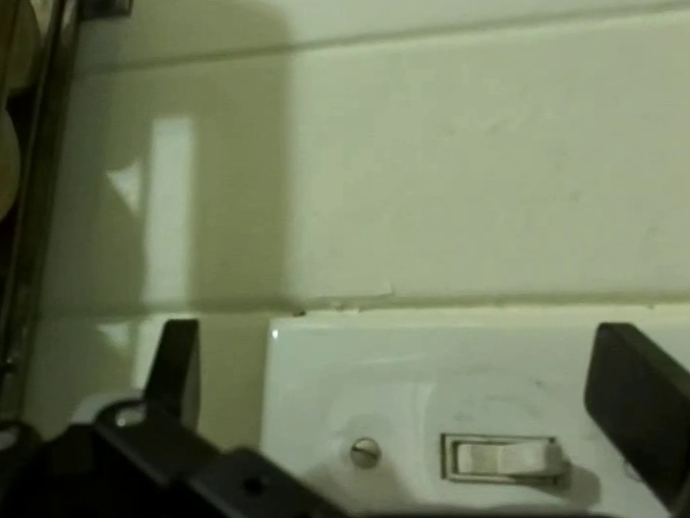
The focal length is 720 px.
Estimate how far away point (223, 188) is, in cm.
21.4
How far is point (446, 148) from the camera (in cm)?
20.2
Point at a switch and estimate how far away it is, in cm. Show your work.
Position in the image: (504, 459)
Opposite edges: (440, 456), (569, 462)
Apparent size = sqrt((569 - 440)^2 + (462 - 456)^2) = 129 px
Physical size ≈ 2.8 cm
Depth = focal length * physical size / apparent size = 720 * 2.8 / 129 = 15.6 cm
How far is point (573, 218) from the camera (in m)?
0.188
